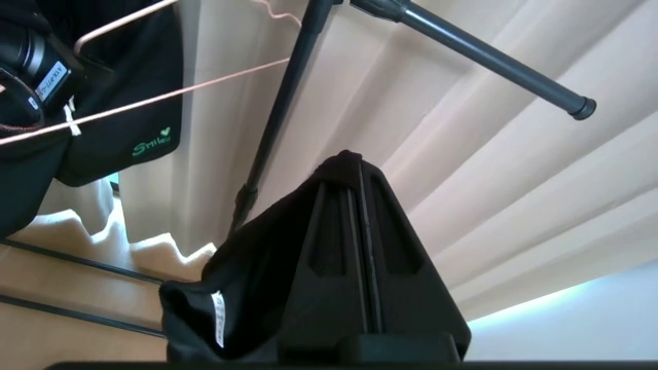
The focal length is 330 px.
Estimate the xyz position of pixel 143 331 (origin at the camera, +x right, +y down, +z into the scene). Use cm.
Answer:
(-56.6, 45.7, 102.2)

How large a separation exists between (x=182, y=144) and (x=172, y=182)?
0.618 feet

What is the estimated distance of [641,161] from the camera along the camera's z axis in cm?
60.5

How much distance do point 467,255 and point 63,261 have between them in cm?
124.4

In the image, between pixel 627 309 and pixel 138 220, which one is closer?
pixel 627 309

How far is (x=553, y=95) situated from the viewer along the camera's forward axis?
324 mm

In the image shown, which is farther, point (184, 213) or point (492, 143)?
point (184, 213)

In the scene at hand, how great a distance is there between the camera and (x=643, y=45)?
1.501 ft

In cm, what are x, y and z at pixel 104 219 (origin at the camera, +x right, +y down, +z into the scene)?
(-75.6, 11.9, 112.6)

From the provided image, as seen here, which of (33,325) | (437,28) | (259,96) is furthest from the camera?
(33,325)

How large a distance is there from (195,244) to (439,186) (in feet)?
2.865

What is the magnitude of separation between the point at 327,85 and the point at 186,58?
263mm

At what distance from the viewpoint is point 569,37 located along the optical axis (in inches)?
18.38

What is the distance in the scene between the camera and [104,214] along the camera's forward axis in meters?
1.110

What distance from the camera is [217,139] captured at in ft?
2.536

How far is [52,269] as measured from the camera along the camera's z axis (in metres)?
1.015

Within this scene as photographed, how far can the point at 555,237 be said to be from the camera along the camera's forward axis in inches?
32.35

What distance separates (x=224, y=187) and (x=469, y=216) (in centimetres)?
64.8

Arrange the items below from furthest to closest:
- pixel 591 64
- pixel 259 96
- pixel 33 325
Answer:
pixel 33 325 > pixel 259 96 > pixel 591 64

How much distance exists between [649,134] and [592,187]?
144 millimetres

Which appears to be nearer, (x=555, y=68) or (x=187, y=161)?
(x=555, y=68)

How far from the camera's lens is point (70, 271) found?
1.031 meters

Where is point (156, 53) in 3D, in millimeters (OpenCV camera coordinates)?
(-286, -222, 559)
